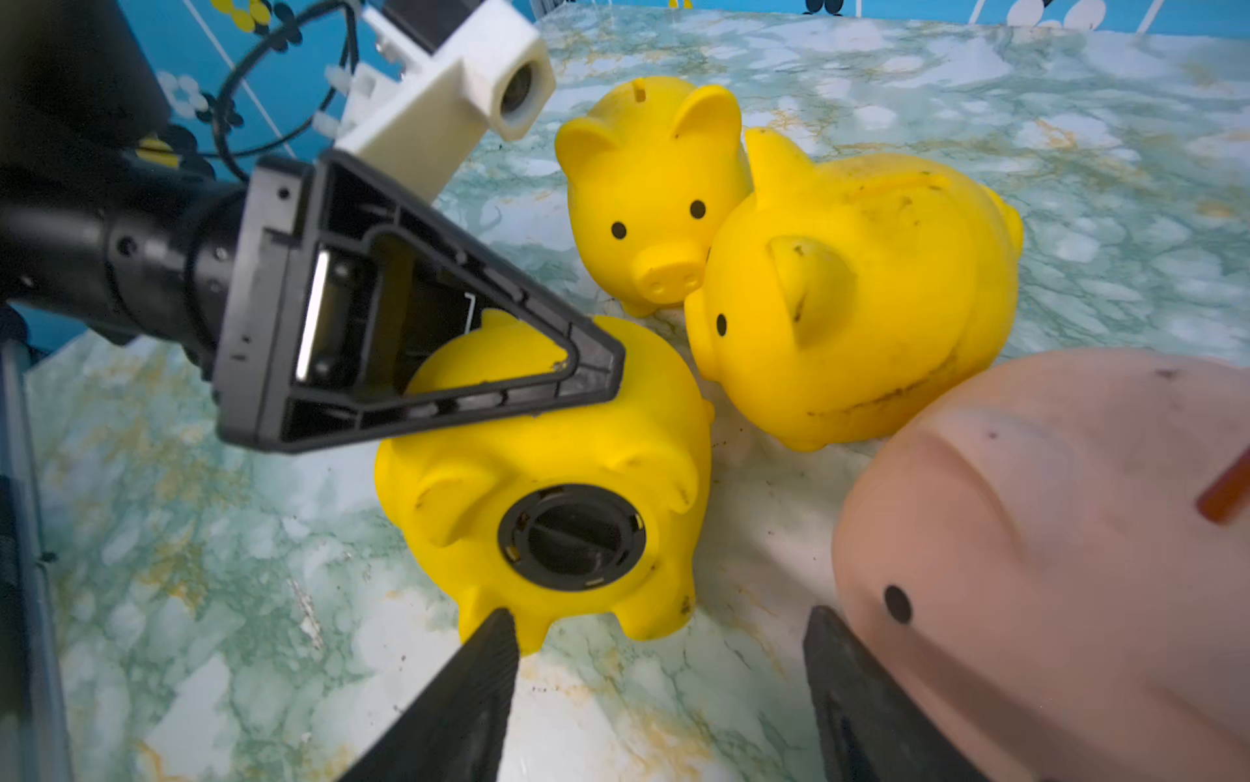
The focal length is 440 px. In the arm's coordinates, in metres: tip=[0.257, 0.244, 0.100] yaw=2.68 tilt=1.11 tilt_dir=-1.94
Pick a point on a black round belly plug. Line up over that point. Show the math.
Black round belly plug: pixel (571, 545)
Going straight down, the gripper lands at: (694, 673)
Offset right in the image ≈ -0.028 m
Offset up in the image ≈ 0.025 m
Image right, in the arm's axes = (cos(yaw), sin(yaw)) = (cos(2.68), sin(2.68)) = (-0.895, 0.445)
Image up, in the arm's axes = (-sin(yaw), cos(yaw)) = (-0.445, -0.895)
Move = offset right × image right + offset up × image up = -0.028 × (-0.895, 0.445) + 0.025 × (-0.445, -0.895) = (0.014, -0.035) m
Target = tip + move = (0.257, 0.244) + (0.014, -0.035) = (0.271, 0.209) m
Length of the move = √(0.014² + (-0.035)²) = 0.038 m
Already lined up (within 0.02 m)? 0.038 ≥ 0.02, so no
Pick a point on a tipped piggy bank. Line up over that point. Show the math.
Tipped piggy bank: pixel (541, 467)
Going straight down, the gripper lands at: (694, 673)
Offset right in the image ≈ -0.029 m
Offset up in the image ≈ 0.036 m
Image right, in the arm's axes = (cos(yaw), sin(yaw)) = (cos(2.68), sin(2.68)) = (-0.895, 0.445)
Image up, in the arm's axes = (-sin(yaw), cos(yaw)) = (-0.445, -0.895)
Move = offset right × image right + offset up × image up = -0.029 × (-0.895, 0.445) + 0.036 × (-0.445, -0.895) = (0.010, -0.045) m
Target = tip + move = (0.257, 0.244) + (0.010, -0.045) = (0.267, 0.199) m
Length of the move = √(0.010² + (-0.045)²) = 0.046 m
Already lined up (within 0.02 m)? 0.046 ≥ 0.02, so no
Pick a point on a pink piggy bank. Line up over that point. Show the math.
Pink piggy bank: pixel (1043, 542)
Going straight down, the gripper lands at: (694, 673)
Offset right in the image ≈ 0.076 m
Offset up in the image ≈ 0.010 m
Image right, in the arm's axes = (cos(yaw), sin(yaw)) = (cos(2.68), sin(2.68)) = (-0.895, 0.445)
Image up, in the arm's axes = (-sin(yaw), cos(yaw)) = (-0.445, -0.895)
Move = offset right × image right + offset up × image up = 0.076 × (-0.895, 0.445) + 0.010 × (-0.445, -0.895) = (-0.072, 0.025) m
Target = tip + move = (0.257, 0.244) + (-0.072, 0.025) = (0.185, 0.269) m
Length of the move = √((-0.072)² + 0.025²) = 0.076 m
Already lined up (within 0.02 m)? 0.076 ≥ 0.02, so no
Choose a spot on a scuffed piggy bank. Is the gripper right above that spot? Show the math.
Scuffed piggy bank: pixel (867, 291)
Going straight down, the gripper lands at: (694, 673)
Offset right in the image ≈ 0.067 m
Offset up in the image ≈ 0.085 m
Image right, in the arm's axes = (cos(yaw), sin(yaw)) = (cos(2.68), sin(2.68)) = (-0.895, 0.445)
Image up, in the arm's axes = (-sin(yaw), cos(yaw)) = (-0.445, -0.895)
Move = offset right × image right + offset up × image up = 0.067 × (-0.895, 0.445) + 0.085 × (-0.445, -0.895) = (-0.098, -0.046) m
Target = tip + move = (0.257, 0.244) + (-0.098, -0.046) = (0.159, 0.198) m
Length of the move = √((-0.098)² + (-0.046)²) = 0.108 m
Lined up (within 0.02 m)? 0.108 ≥ 0.02, so no
